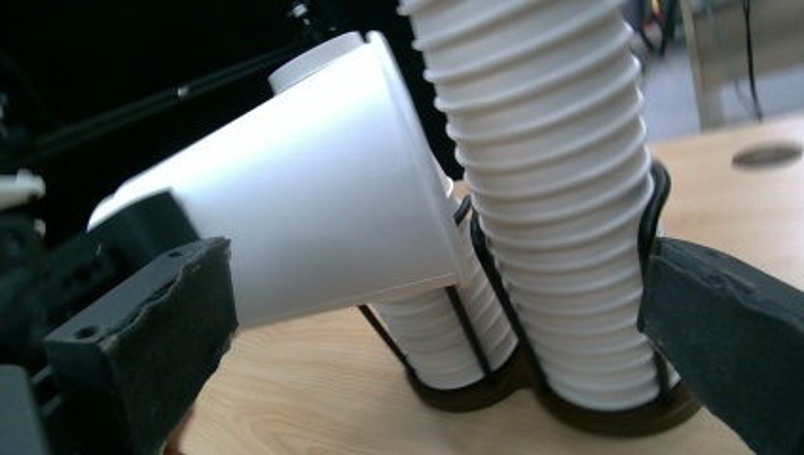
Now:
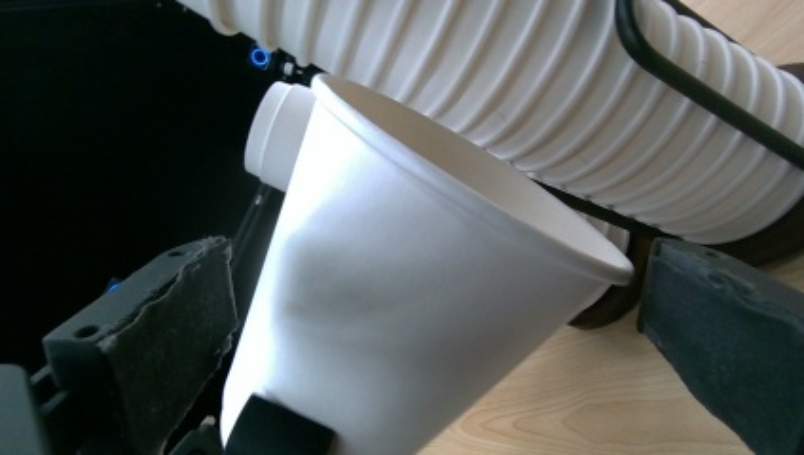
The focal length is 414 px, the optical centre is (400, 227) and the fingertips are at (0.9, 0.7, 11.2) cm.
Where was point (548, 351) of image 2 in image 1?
[382, 405]
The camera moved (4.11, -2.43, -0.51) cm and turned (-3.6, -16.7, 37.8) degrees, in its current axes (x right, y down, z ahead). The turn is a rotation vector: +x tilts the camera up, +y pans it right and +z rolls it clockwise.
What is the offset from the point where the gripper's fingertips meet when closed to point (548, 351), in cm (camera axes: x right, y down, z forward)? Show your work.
Same point in image 1: (382, 405)
Lens distortion: small
With the camera's turn undone = (382, 405) rotated by (3.6, 16.7, -37.8) degrees = (607, 321)
Disparity in x = 607 - 548 = 59 px
Pixels from centre = 607 - 400 = 207 px
Depth = (focal length * move right - pixels from centre * move ahead) / disparity = (414 * 4.11 - 207 * (-0.51)) / 59 = (1701.54 - (-105.57)) / 59 = 1807.11 / 59 = 30.6 cm
Right of the camera ≈ 11.1 cm
Down from the camera ≈ 9.3 cm
From the fingertips = (right, down, depth) - fingertips = (11.1, 9.3, 30.6) - (0.9, 0.7, 11.2) = (10.2, 8.6, 19.4) cm
Between the fingers? no
